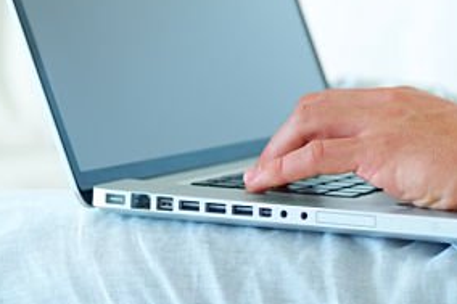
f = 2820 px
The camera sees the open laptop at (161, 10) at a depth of 2.0 m.
